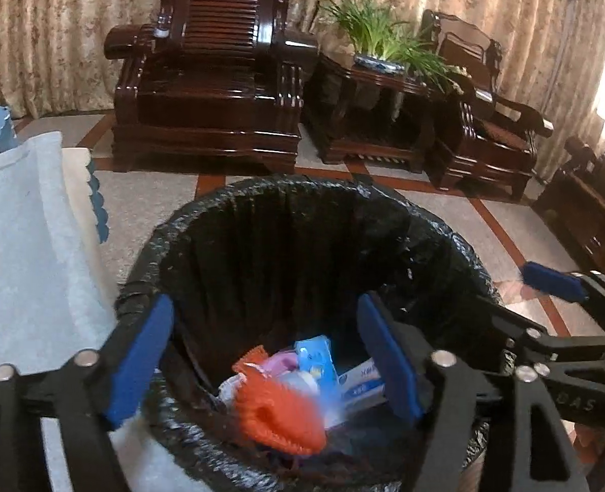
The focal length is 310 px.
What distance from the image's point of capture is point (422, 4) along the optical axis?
4.894 ft

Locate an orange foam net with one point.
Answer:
(281, 414)

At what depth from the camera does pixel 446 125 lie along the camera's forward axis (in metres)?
1.49

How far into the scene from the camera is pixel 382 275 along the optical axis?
375mm

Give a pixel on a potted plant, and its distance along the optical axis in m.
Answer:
[386,38], 1.280 m

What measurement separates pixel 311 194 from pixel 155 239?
0.604 ft

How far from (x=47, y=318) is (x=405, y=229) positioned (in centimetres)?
36.5

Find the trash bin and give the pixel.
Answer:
[442,241]

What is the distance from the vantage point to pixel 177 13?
3.991ft

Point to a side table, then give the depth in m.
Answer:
(365,109), 1.979 m

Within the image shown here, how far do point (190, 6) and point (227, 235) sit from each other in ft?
5.35

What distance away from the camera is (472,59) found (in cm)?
170.4

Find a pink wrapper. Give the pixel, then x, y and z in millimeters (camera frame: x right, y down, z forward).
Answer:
(281,364), at (-25, 165, 415)

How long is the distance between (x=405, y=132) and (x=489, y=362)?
1.82 metres

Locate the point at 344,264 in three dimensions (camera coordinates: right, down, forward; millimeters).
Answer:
(53, 23, 394)

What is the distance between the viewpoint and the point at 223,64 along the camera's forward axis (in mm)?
1431

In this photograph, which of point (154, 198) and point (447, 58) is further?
point (447, 58)

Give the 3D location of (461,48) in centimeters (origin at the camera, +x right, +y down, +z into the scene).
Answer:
(116.6, -132.0, 165.3)

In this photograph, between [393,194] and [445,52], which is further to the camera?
[445,52]

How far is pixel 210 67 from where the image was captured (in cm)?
139.3

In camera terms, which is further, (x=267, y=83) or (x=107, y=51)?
(x=267, y=83)

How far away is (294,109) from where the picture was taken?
114.5 cm

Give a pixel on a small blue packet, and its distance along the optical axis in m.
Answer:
[317,361], 0.435 m
